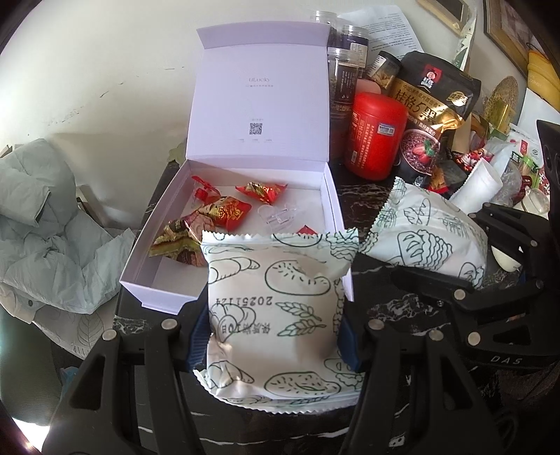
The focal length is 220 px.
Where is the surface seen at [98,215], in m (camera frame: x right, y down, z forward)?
(-0.696, -0.037, 0.647)

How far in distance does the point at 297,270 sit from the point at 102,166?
0.73 meters

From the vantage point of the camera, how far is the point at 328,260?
104 mm

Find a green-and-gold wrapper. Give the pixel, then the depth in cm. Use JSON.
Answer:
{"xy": [174, 241], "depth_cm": 21.9}

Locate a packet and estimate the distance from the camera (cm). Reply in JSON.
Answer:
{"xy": [276, 315], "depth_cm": 7.3}

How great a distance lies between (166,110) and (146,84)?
0.09 m

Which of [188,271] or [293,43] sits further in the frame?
[293,43]

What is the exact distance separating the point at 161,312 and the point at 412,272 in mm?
246

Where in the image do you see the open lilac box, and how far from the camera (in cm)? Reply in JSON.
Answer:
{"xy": [176, 282], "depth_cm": 23.2}

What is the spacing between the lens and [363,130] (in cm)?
31.7

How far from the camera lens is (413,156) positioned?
1.078 feet

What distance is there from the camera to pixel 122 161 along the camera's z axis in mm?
519

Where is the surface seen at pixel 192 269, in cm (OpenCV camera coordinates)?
(-9.8, 5.5, 24.6)

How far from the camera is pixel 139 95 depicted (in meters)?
0.39

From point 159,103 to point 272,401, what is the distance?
592 millimetres

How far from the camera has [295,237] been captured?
0.11 metres

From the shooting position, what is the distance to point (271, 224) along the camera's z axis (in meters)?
0.29

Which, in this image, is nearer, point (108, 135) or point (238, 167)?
point (238, 167)

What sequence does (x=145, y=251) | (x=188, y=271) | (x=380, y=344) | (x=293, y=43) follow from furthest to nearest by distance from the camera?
(x=293, y=43)
(x=188, y=271)
(x=145, y=251)
(x=380, y=344)

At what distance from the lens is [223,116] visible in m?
0.30

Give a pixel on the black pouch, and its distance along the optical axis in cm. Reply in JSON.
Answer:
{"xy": [434, 112], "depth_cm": 26.3}
